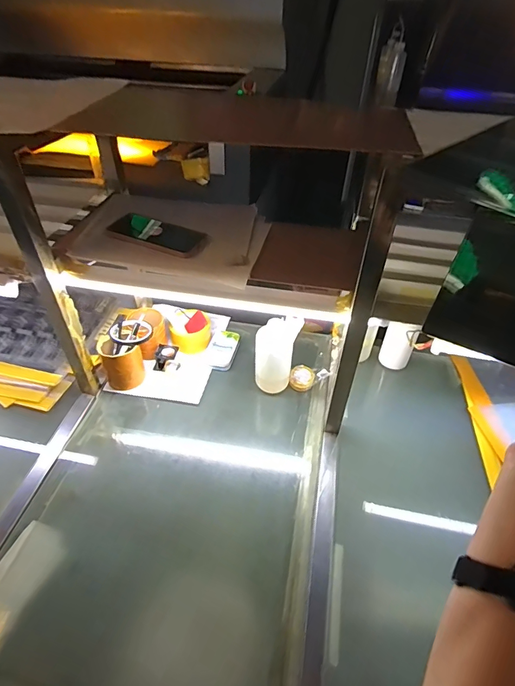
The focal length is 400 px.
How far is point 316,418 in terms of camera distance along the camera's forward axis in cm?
82.2

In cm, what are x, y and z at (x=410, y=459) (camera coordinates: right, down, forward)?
(36.0, 27.5, 93.9)

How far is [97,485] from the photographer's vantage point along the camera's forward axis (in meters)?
0.718

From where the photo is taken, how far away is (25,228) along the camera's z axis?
595 mm

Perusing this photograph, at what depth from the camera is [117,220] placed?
71.4 cm

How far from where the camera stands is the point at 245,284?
61.6 cm

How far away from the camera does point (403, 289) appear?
60.9 cm

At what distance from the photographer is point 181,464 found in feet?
2.423

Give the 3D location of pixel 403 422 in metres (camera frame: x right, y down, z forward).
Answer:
(0.348, 0.191, 0.950)

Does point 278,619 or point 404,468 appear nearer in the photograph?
point 278,619

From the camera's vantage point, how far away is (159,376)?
2.948 feet

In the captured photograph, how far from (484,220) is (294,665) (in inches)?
72.98

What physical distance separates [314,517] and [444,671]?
35.6 centimetres

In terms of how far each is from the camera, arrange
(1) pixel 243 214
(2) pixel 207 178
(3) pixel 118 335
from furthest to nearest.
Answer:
(2) pixel 207 178, (3) pixel 118 335, (1) pixel 243 214

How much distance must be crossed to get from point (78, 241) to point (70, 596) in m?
0.564

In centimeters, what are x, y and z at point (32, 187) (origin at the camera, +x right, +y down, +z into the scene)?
(-50.9, -35.3, 90.1)

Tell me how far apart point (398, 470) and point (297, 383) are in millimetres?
343

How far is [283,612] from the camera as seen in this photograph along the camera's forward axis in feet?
1.887

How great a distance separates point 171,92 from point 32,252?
1.463m

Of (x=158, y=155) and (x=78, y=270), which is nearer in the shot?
(x=78, y=270)

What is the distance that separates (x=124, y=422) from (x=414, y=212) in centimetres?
152.2

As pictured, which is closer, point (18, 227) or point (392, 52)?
point (18, 227)

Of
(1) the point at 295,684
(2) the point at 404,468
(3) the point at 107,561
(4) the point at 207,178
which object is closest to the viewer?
(1) the point at 295,684
